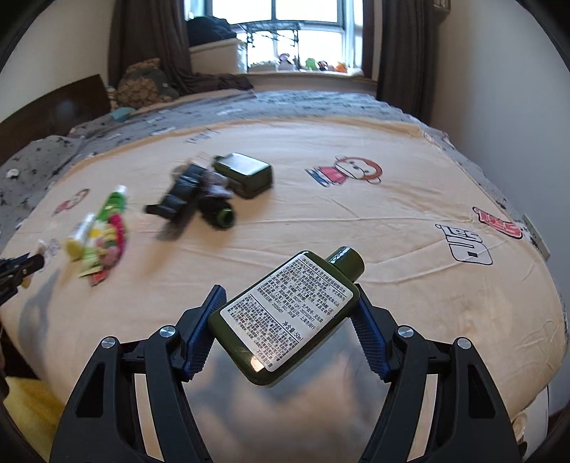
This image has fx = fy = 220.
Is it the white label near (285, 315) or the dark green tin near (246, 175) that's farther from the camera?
The dark green tin.
